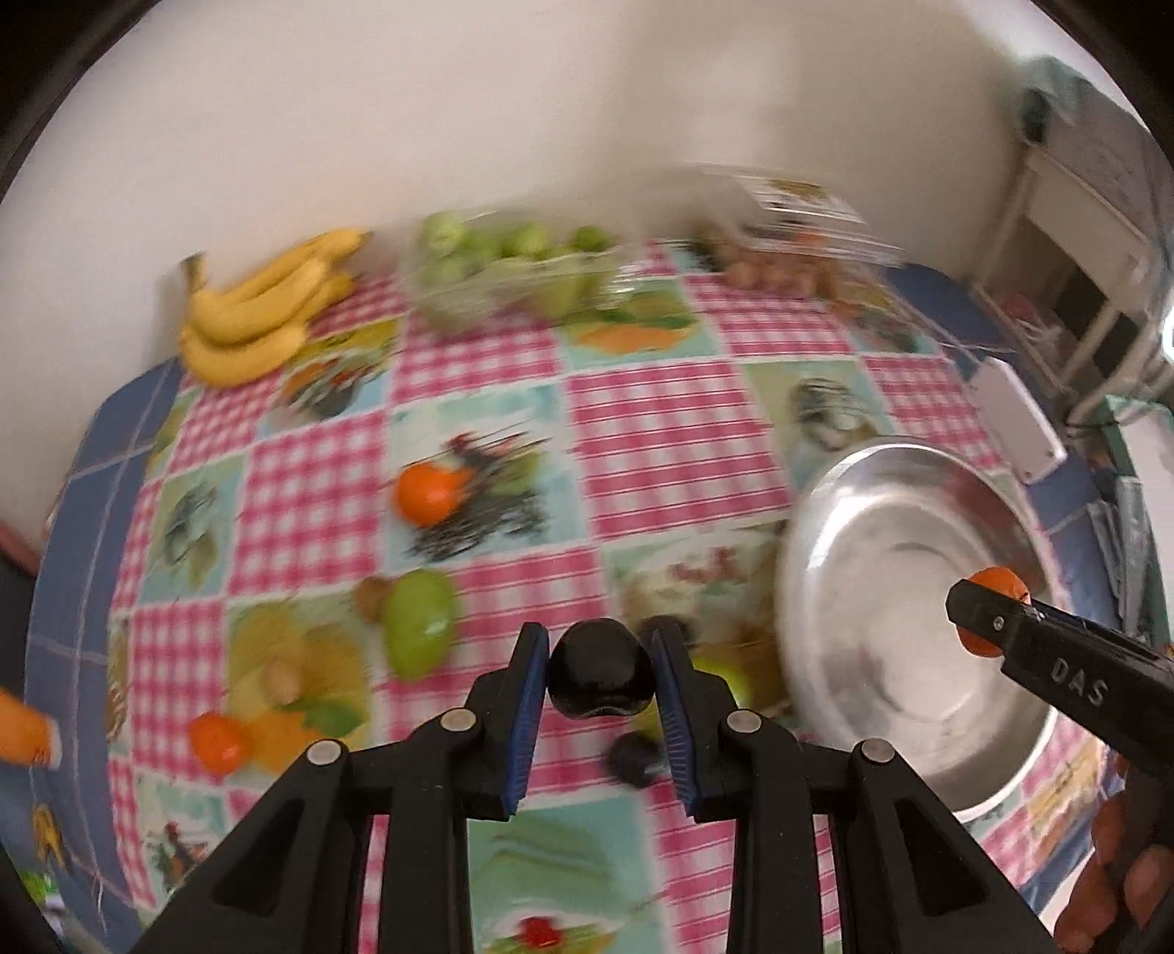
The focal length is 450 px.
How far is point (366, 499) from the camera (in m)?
0.254
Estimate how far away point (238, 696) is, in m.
0.192
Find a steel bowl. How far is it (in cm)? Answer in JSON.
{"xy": [899, 518], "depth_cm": 24.5}
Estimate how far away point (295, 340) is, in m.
0.306
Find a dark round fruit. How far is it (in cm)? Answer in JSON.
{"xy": [596, 674], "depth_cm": 10.4}
